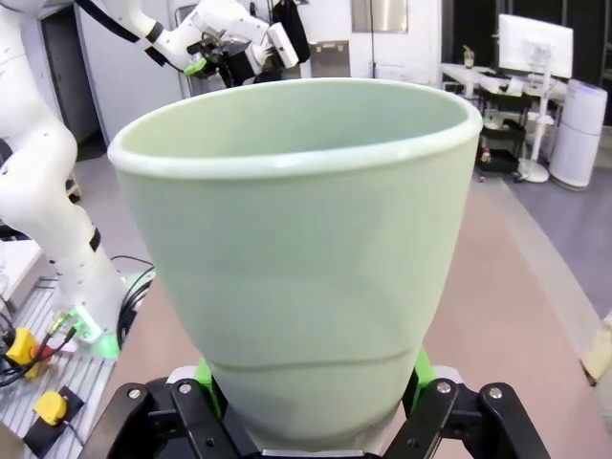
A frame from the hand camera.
Range to the spot at pixel column 379, row 291, in inches? No need to be exact.
3 in.
How far into the scene is the spot at pixel column 271, row 380, counting from the camera, in inches? No need to be exact.
3 in.
is the spot at pixel column 588, row 109 more distant from the lens than the spot at pixel column 61, row 115
Reply YES or NO.
NO.
Please determine how far apart the spot at pixel column 61, row 115 and the spot at pixel column 379, row 291 are. Answer in inches. No need to be exact.
198 in.
